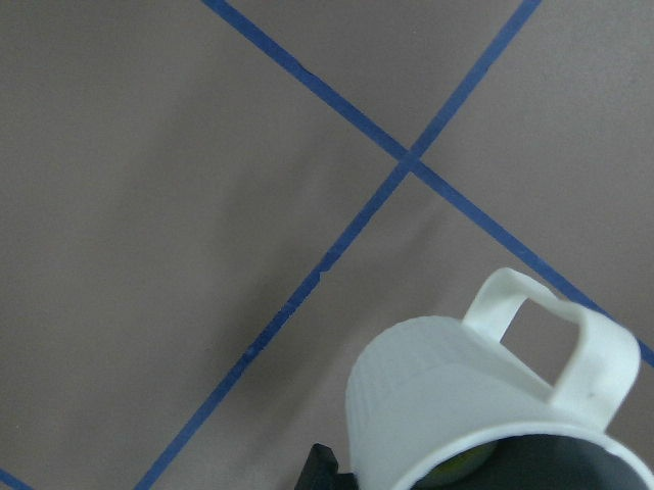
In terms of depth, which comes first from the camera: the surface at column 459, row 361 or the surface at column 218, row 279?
surface at column 459, row 361
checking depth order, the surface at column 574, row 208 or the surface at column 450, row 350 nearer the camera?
surface at column 450, row 350
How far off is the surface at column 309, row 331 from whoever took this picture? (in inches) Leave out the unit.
14.1
